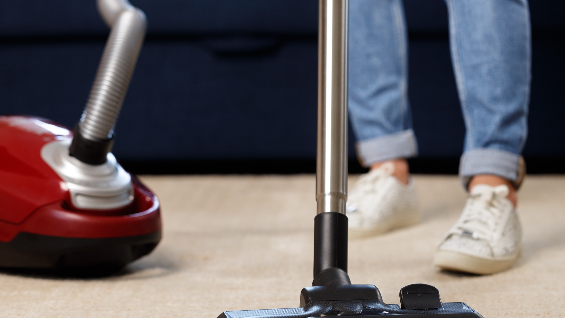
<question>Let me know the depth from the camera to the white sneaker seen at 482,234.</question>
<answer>1.30 m</answer>
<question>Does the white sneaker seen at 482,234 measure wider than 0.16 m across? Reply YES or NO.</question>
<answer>NO</answer>
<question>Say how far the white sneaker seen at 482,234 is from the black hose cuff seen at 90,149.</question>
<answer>0.51 m</answer>
